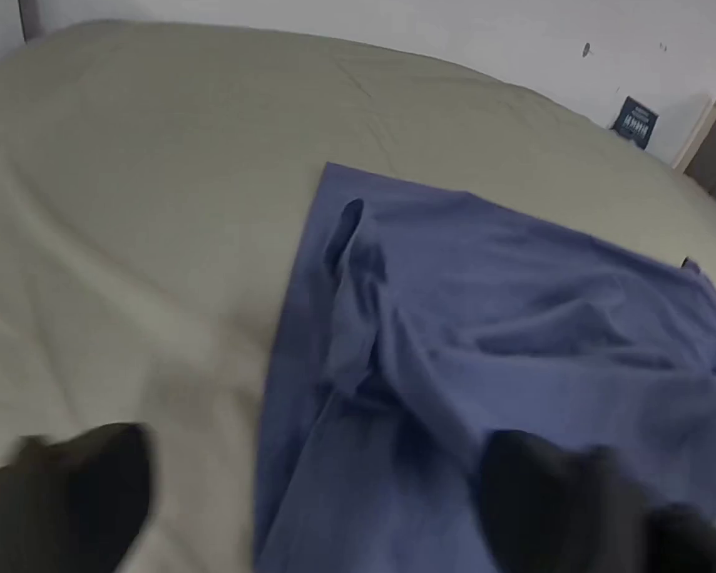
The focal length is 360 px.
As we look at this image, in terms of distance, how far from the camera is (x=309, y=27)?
0.720 metres

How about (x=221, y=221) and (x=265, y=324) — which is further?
(x=221, y=221)

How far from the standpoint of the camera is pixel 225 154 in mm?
284

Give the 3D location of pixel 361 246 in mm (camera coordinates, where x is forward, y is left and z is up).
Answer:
(230, -2, 26)

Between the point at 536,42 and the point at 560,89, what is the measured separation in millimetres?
164

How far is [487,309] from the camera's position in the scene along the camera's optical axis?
0.231 metres

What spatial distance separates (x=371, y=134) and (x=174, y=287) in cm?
26.5

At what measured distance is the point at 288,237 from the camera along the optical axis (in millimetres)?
239

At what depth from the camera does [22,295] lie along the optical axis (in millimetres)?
159

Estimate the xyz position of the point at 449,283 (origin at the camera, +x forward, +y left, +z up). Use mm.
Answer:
(236, -62, 2)

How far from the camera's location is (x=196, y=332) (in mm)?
181

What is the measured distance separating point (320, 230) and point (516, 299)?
150 mm

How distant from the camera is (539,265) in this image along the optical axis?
0.271 m

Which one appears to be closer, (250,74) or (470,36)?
(250,74)

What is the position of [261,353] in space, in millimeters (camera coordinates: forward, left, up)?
(184, 51, -36)

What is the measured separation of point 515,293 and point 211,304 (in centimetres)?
20.8

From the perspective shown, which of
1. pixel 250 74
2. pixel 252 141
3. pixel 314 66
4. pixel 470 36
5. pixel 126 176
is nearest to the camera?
pixel 126 176

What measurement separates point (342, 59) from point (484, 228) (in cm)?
45.2

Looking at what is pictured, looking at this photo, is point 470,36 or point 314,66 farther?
point 470,36

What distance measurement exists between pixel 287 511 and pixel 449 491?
0.080 meters

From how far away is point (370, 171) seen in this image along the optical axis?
0.313 metres

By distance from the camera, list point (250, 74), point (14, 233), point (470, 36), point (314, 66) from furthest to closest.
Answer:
point (470, 36), point (314, 66), point (250, 74), point (14, 233)

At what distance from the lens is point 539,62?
76.4 cm
